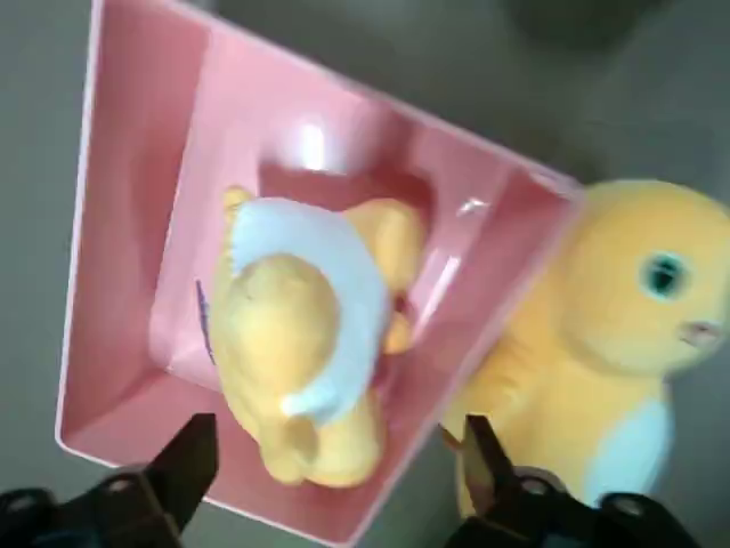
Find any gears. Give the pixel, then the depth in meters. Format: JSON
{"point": null, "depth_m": null}

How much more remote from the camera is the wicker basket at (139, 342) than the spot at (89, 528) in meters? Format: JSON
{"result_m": null}

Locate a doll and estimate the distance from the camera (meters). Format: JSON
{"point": [302, 364], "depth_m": 0.232}

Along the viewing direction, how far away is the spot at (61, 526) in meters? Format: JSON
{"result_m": 0.093}

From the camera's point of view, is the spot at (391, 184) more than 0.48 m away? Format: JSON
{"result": false}

